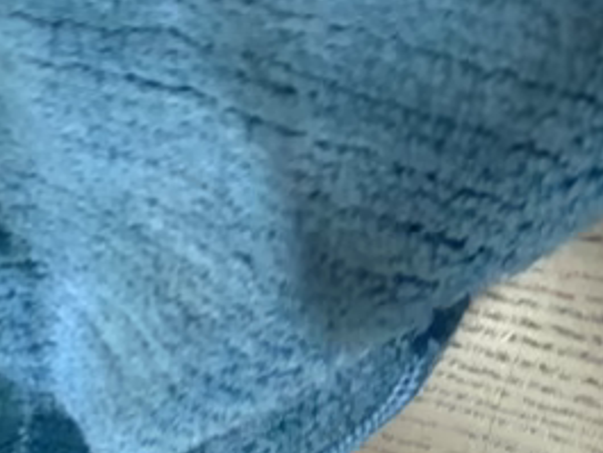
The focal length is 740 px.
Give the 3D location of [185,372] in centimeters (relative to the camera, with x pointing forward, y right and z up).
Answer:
(12.8, -2.0, -2.5)

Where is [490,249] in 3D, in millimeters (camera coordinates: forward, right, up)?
(90, 23, -3)

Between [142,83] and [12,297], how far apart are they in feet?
0.247

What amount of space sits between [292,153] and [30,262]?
8.9 cm

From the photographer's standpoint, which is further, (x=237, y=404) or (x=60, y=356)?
(x=60, y=356)

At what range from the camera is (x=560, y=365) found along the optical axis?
0.391 feet

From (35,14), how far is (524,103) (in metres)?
0.084

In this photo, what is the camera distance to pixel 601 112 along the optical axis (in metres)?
0.075

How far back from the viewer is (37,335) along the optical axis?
0.174 m

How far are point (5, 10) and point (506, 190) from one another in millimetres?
92

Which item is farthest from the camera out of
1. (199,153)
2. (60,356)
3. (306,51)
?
(60,356)

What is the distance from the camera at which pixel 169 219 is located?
0.417 ft

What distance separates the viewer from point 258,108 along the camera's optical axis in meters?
0.103

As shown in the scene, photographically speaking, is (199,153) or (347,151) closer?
(347,151)

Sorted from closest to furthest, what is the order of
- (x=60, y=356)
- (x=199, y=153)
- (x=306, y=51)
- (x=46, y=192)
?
1. (x=306, y=51)
2. (x=199, y=153)
3. (x=46, y=192)
4. (x=60, y=356)

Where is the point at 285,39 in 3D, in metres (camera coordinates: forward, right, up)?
(0.097, -0.002, 0.024)

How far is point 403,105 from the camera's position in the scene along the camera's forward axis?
0.291 feet

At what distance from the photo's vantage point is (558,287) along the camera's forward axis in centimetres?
11.4

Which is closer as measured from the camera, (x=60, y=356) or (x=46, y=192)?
(x=46, y=192)

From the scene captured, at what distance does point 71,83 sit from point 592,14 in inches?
3.44

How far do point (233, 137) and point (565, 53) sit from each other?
0.050 meters

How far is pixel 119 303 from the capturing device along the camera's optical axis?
145 mm

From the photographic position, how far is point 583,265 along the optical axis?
0.363ft
